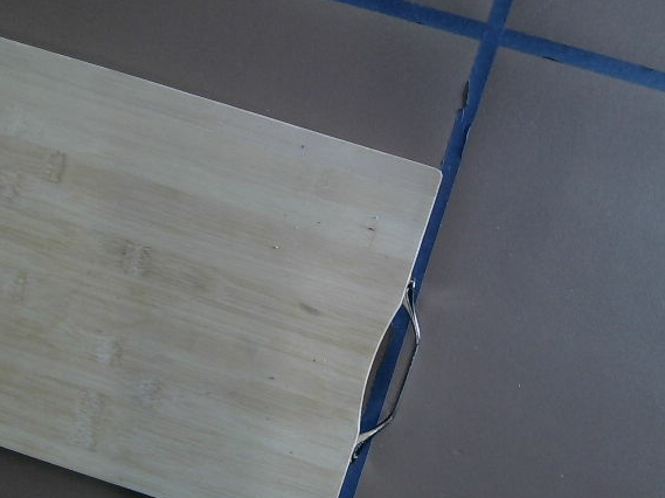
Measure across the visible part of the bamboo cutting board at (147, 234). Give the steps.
Actual size ≈ 24.1 cm
Opposite edges: (76, 470), (190, 94)
Size in pixels = √((190 − 76)² + (470 − 94)²) = 393 px
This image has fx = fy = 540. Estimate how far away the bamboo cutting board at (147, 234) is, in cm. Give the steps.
Distance from the camera = focal length × actual size / size in pixels = 540 × 24.1 / 393 = 33.1 cm
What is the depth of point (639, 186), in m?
0.316
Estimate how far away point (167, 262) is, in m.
0.324
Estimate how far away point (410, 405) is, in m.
0.333
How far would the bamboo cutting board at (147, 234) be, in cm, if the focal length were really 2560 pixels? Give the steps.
Distance from the camera = focal length × actual size / size in pixels = 2560 × 24.1 / 393 = 157.0 cm
